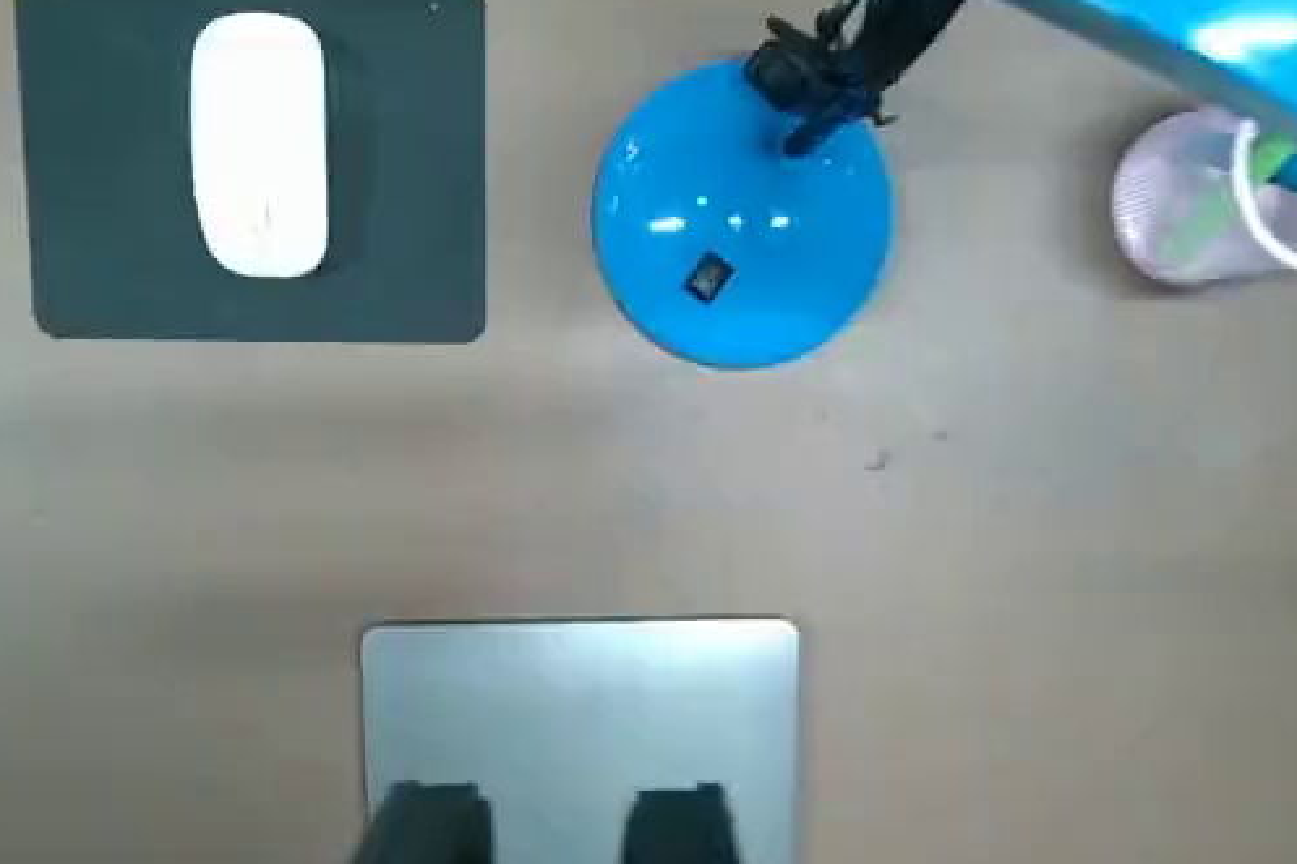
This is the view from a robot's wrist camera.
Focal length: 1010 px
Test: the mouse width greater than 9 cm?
nope

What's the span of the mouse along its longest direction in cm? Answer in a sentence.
The actual length of the mouse is close to 11.0 cm.

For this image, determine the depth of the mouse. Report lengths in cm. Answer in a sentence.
The camera is separated from the mouse by 42.8 cm.

